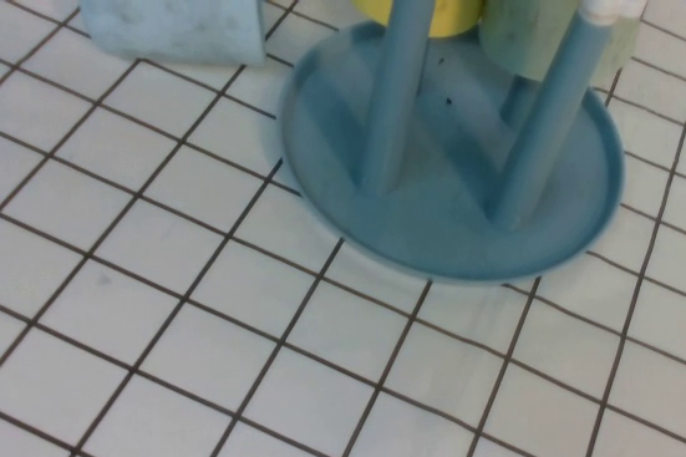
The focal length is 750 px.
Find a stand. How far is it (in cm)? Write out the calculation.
Position in the image: (374, 212)
Endpoints: (281, 141), (619, 141)
Apparent size = 619 - 281 = 338 px
Actual size ≈ 18.7 cm
Distance from the camera = focal length × actual size / apparent size = 750 × 18.7 / 338 = 41.5 cm
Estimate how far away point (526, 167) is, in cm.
35.4
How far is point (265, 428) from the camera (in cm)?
31.8
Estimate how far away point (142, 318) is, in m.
0.335
